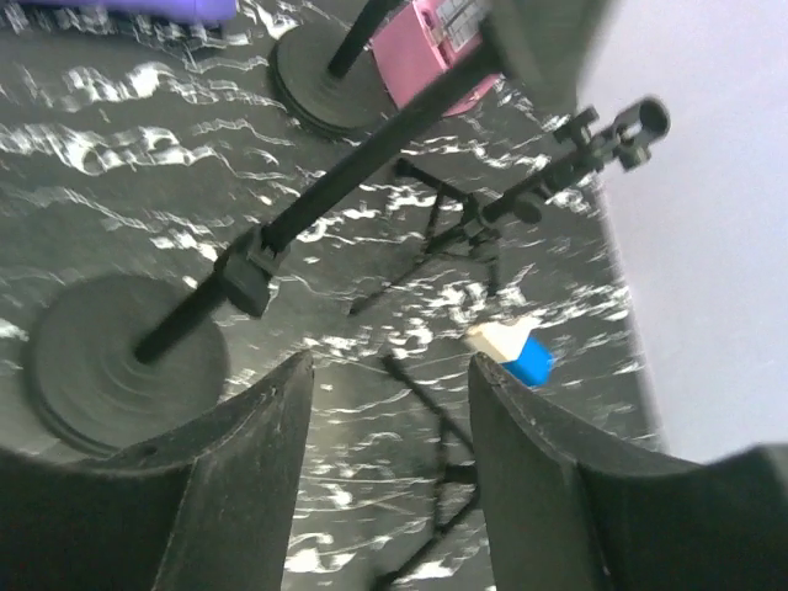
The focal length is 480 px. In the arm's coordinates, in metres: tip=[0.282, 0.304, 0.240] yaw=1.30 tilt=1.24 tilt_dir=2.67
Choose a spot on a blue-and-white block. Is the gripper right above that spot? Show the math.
Blue-and-white block: pixel (510, 344)
Going straight down, the gripper lands at: (228, 418)
Offset right in the picture ≈ 0.233 m
Offset up in the picture ≈ 0.074 m
Picture right, in the arm's axes = (cos(yaw), sin(yaw)) = (cos(1.30), sin(1.30)) = (0.267, 0.964)
Picture up, in the arm's axes = (-sin(yaw), cos(yaw)) = (-0.964, 0.267)
Move = offset right · picture right + offset up · picture up = 0.233 · (0.267, 0.964) + 0.074 · (-0.964, 0.267) = (-0.009, 0.244) m
New position = tip + move = (0.282, 0.304) + (-0.009, 0.244) = (0.273, 0.548) m
Distance to move = √((-0.009)² + 0.244²) = 0.244 m
Lined up (within 0.02 m)? 0.244 ≥ 0.02, so no
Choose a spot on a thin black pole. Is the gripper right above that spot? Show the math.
Thin black pole: pixel (342, 62)
Going straight down, the gripper lands at: (228, 418)
Offset right in the picture ≈ 0.051 m
Offset up in the picture ≈ 0.295 m
Picture right, in the arm's axes = (cos(yaw), sin(yaw)) = (cos(1.30), sin(1.30)) = (0.267, 0.964)
Picture up, in the arm's axes = (-sin(yaw), cos(yaw)) = (-0.964, 0.267)
Move = offset right · picture right + offset up · picture up = 0.051 · (0.267, 0.964) + 0.295 · (-0.964, 0.267) = (-0.271, 0.128) m
New position = tip + move = (0.282, 0.304) + (-0.271, 0.128) = (0.011, 0.432) m
Distance to move = √((-0.271)² + 0.128²) = 0.300 m
Lined up (within 0.02 m)? 0.300 ≥ 0.02, so no
